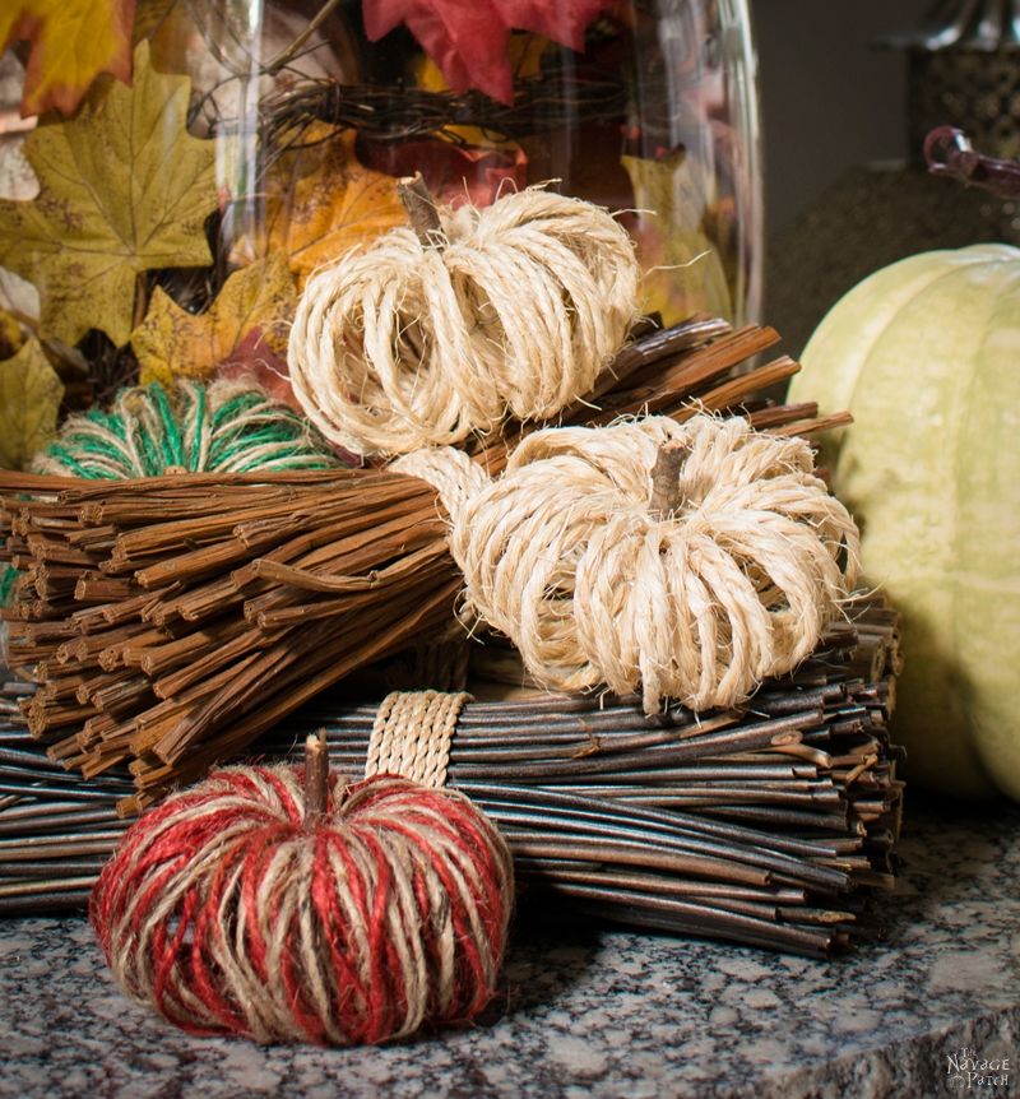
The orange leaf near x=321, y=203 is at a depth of six hundred forty-nine millimetres.
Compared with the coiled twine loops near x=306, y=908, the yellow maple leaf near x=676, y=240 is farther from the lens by one hundred seventy-nine millimetres.
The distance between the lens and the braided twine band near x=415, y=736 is five hundred eighty-four millimetres.
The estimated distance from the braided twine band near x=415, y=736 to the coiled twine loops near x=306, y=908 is eighty-two millimetres.
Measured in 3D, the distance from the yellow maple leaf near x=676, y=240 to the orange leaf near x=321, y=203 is one hundred eight millimetres.
